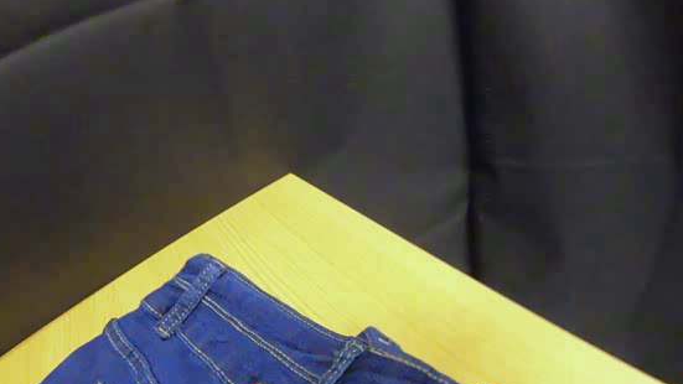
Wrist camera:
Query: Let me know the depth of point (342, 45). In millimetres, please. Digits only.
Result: 314
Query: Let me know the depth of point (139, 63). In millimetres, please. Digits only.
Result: 220
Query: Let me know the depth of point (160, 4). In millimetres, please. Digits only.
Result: 207
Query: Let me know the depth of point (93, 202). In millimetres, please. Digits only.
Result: 245
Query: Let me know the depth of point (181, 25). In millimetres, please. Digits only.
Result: 224
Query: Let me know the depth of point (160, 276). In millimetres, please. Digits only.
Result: 288
